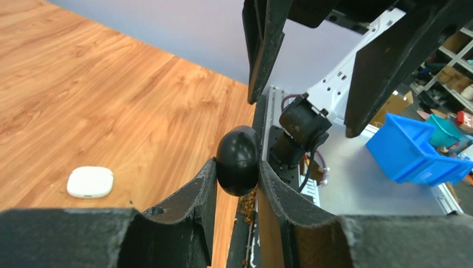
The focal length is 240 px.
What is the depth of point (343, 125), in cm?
75.5
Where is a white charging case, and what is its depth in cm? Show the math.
Location: (91, 178)
Opposite edges: (90, 166), (90, 197)
Span in the image = 197 - 166 = 31 px
True span: about 4.3 cm
Distance from the camera = focal length * true span / span in the image = 240 * 4.3 / 31 = 33.3 cm
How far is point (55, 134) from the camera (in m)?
0.374
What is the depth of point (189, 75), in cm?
63.7
